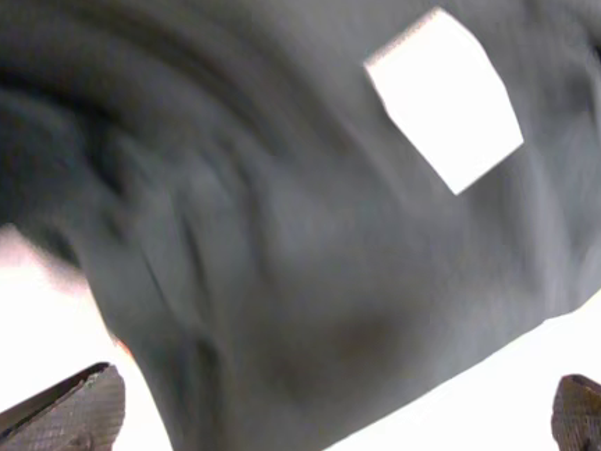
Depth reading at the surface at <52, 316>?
10.7 inches.
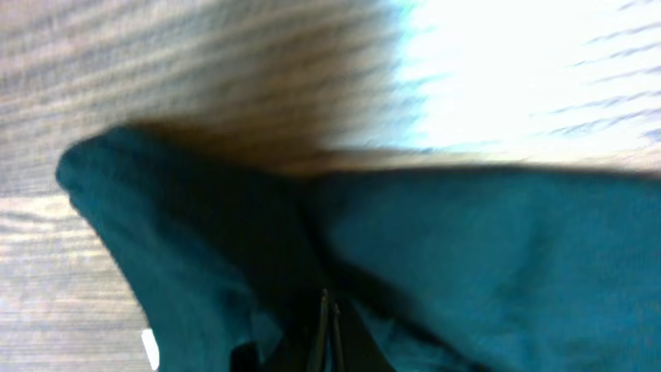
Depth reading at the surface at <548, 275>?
5.1 inches.
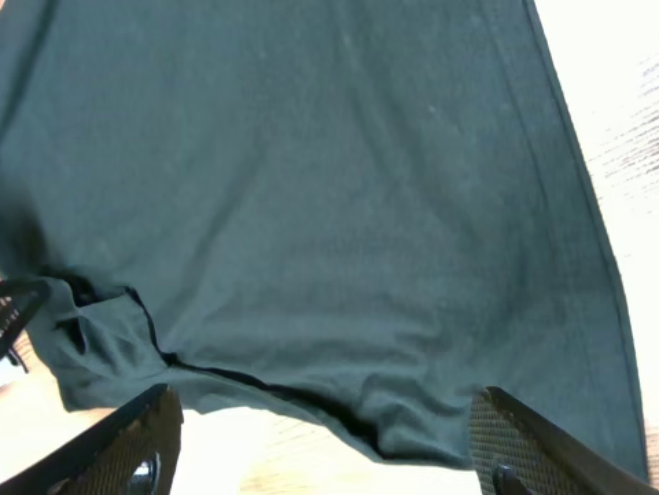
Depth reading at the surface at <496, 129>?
8.8 inches.
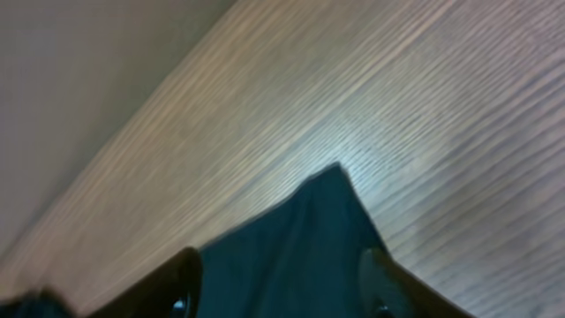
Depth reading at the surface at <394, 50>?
9.6 inches.
